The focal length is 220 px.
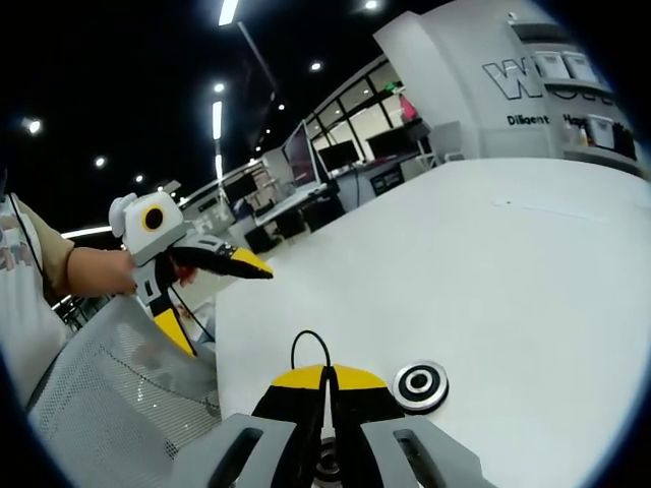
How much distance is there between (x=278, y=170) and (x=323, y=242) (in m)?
4.45

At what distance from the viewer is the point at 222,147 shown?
3496 mm

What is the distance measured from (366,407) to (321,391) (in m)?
0.02

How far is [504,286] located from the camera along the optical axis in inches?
6.91

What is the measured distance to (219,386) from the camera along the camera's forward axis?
0.704ft

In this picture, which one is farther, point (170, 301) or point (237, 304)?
point (237, 304)

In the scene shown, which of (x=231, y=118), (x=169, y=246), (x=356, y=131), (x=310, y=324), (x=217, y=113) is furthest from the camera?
(x=356, y=131)

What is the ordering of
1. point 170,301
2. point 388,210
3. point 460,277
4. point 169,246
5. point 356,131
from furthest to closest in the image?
point 356,131
point 388,210
point 460,277
point 169,246
point 170,301

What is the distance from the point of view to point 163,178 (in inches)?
126.20

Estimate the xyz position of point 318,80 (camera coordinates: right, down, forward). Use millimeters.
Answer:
(-151, -2862, 2620)

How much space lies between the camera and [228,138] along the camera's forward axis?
3295 millimetres

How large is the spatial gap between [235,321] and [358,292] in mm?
230

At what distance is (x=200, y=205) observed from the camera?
415.1 centimetres

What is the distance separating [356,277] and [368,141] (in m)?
3.30

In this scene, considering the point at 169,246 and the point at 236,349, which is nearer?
the point at 169,246

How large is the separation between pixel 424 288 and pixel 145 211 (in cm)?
32.7

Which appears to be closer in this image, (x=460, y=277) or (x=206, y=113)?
(x=460, y=277)

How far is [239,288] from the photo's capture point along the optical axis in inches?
19.49

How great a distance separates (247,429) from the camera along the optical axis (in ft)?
0.15

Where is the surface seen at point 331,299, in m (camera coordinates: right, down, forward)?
(0.004, 0.060, 0.299)

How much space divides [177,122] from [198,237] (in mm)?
3255

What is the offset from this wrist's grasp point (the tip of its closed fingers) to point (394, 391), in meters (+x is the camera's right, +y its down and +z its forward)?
(0.044, 0.036, 0.003)

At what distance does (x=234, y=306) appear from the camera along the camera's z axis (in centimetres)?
41.1

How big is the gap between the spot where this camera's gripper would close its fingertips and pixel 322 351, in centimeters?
10.2

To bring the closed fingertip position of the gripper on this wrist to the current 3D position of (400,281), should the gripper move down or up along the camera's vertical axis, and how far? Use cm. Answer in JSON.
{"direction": "up", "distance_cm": 3.0}

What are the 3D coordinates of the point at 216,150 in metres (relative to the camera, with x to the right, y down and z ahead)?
(-2.189, -2.073, 3.416)

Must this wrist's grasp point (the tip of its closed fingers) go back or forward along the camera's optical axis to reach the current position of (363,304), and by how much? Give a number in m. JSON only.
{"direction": "forward", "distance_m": 0.136}
